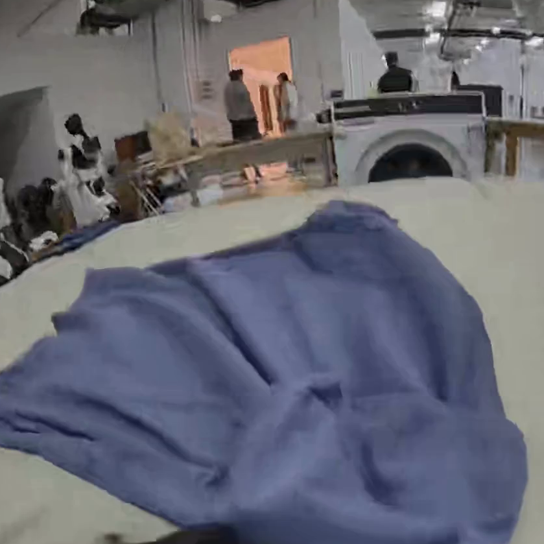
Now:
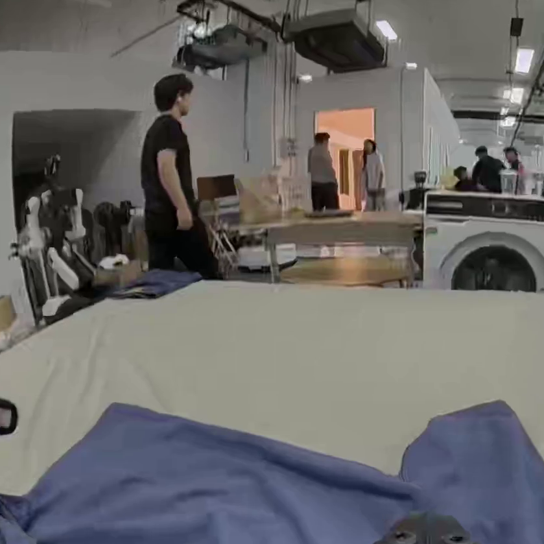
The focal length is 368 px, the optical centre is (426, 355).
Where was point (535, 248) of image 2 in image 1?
[448, 142]
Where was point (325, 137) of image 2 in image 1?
[240, 74]
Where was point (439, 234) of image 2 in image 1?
[350, 138]
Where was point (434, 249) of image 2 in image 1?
[347, 153]
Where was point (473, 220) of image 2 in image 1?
[382, 120]
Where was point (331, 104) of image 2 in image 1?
[243, 40]
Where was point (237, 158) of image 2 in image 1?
[152, 110]
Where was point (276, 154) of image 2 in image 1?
[191, 100]
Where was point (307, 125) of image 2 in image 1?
[220, 65]
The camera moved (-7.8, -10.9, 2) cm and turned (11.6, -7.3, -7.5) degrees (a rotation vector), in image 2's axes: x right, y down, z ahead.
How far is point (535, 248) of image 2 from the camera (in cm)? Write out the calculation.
Same point in image 1: (448, 142)
Lens distortion: too large to triangulate
Depth by eye ≈ 135.8 cm
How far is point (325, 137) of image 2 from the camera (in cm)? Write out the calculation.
Same point in image 1: (240, 74)
Lens distortion: too large to triangulate
Depth by eye ≈ 451.5 cm
